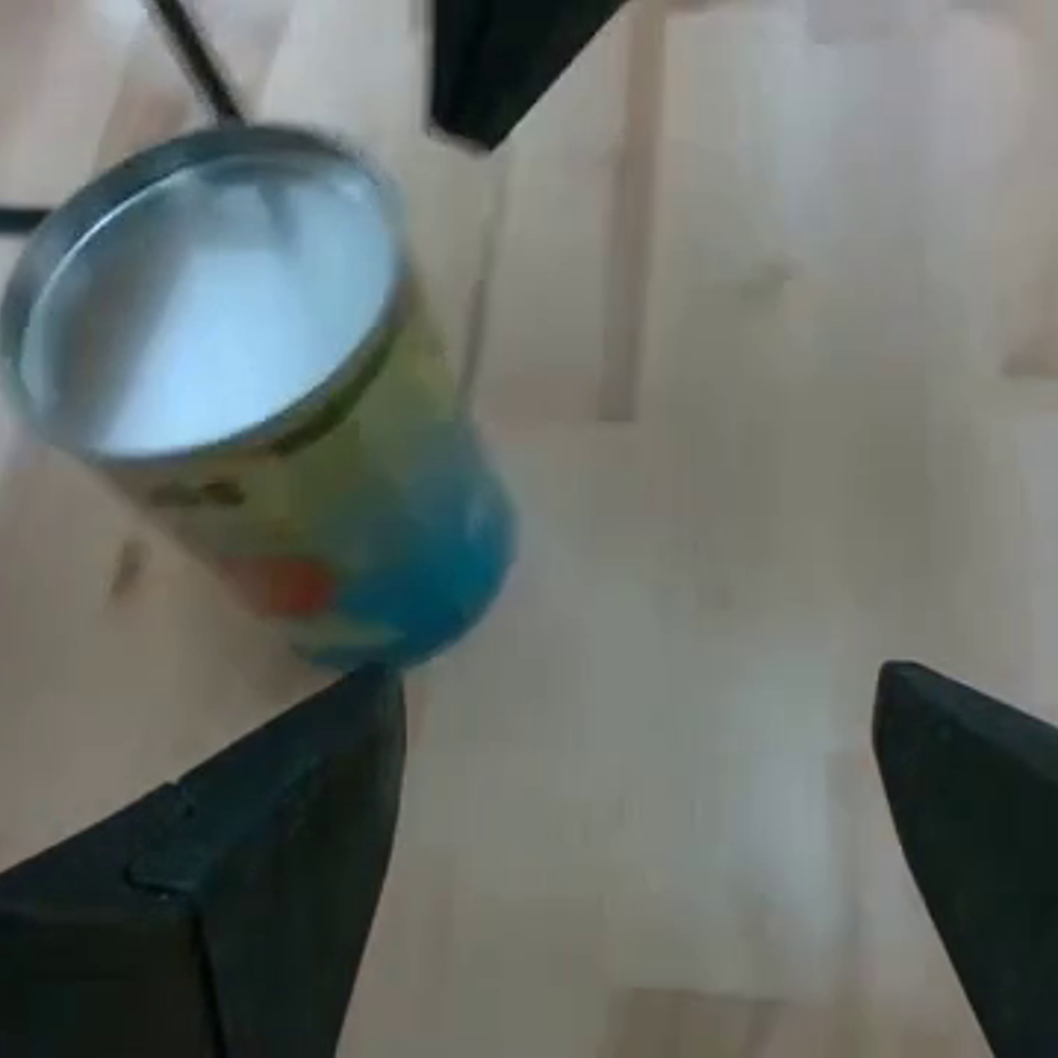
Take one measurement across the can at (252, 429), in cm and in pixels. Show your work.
Physical size: about 6.0 cm
Endpoints: (168, 531), (402, 250)
Apparent size = sqrt((402 - 168)^2 + (531 - 250)^2) = 366 px
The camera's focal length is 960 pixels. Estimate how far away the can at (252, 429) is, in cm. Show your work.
Distance = focal length * physical size / apparent size = 960 * 6.0 / 366 = 15.7 cm
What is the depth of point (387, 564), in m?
0.182
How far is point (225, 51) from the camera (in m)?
0.330
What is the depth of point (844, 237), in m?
0.257
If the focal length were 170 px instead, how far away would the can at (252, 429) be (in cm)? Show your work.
Distance = focal length * physical size / apparent size = 170 * 6.0 / 366 = 2.8 cm
